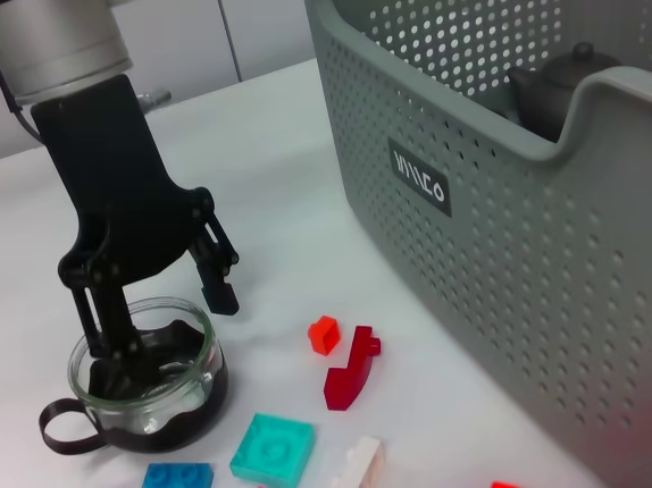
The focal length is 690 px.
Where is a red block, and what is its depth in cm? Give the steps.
Pixel: (342, 388)
Endpoints: (327, 407), (373, 337)
Size in the image = sqrt((373 - 327)^2 + (407 - 337)^2) = 84 px
True size ≈ 4.6 cm
Distance from the camera = focal length * true size / size in the image = 690 * 4.6 / 84 = 37.8 cm
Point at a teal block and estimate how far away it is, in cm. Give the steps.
Pixel: (277, 445)
Endpoints: (241, 441), (307, 461)
Size in the image = sqrt((307 - 241)^2 + (461 - 441)^2) = 69 px
True size ≈ 3.4 cm
Distance from the camera = focal length * true size / size in the image = 690 * 3.4 / 69 = 34.0 cm
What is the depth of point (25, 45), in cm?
29.1
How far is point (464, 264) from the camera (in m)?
0.316
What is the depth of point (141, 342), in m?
0.352
